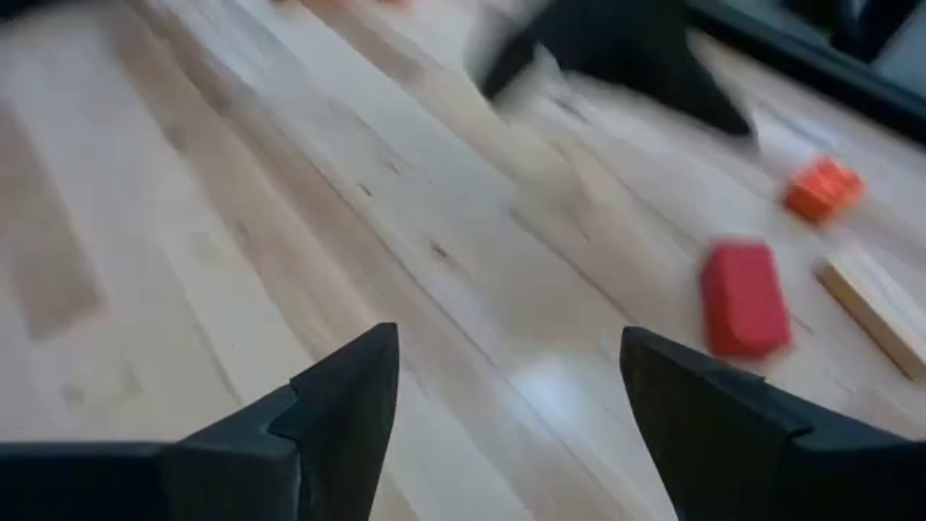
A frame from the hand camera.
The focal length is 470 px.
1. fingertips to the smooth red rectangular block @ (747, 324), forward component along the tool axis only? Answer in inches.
4.5 in.
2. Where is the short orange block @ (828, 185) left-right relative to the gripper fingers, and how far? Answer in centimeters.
Right: 20.8 cm.
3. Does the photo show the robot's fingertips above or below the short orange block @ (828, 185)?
Below.
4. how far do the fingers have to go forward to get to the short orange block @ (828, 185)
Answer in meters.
0.190 m.
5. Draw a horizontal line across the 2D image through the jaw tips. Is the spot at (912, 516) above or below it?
Below.
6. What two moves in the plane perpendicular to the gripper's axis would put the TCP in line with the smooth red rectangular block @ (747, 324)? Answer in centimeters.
Right: 12.8 cm, down: 5.8 cm.
